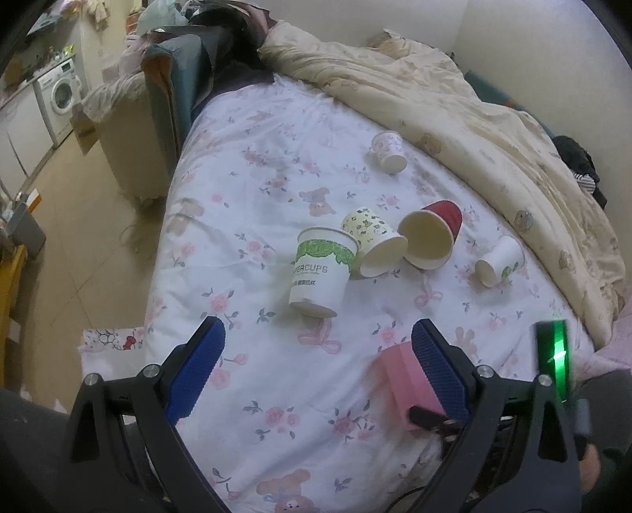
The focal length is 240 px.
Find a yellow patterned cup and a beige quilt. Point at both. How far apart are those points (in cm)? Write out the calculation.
Yellow patterned cup: at (373, 241), depth ≈ 27.0 cm
Beige quilt: at (454, 115), depth ≈ 63.1 cm
Gap in the image plane ≈ 60.7 cm
Depth gap = 63.1 - 27.0 = 36.1 cm
Straight-line distance = √(gap in the image plane² + depth gap²) = √(60.7² + 36.1²) = 70.6 cm
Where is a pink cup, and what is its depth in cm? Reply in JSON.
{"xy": [403, 371], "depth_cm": 21.3}
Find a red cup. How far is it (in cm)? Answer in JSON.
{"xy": [432, 237], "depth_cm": 30.4}
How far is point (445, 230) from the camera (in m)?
0.282
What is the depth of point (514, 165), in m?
0.507
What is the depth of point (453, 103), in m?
0.686
